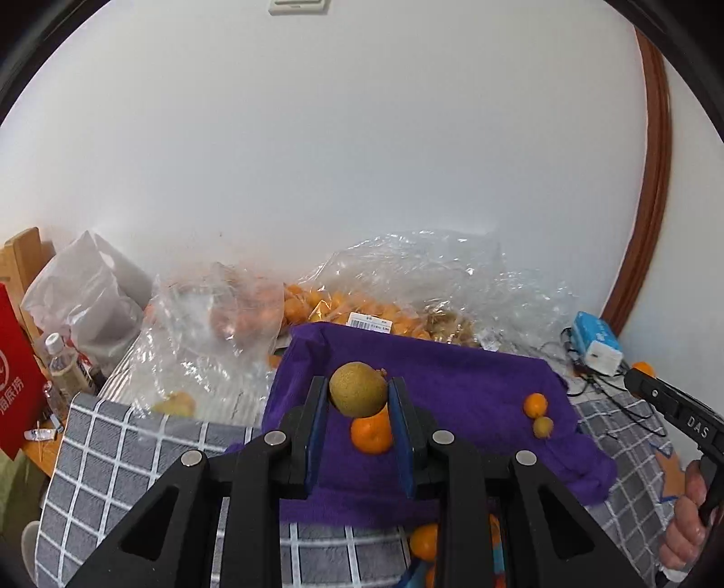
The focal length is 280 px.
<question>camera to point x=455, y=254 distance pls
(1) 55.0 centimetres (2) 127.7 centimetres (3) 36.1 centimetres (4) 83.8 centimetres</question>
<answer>3</answer>
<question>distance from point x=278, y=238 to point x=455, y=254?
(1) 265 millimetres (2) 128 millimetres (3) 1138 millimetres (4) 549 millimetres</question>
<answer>1</answer>
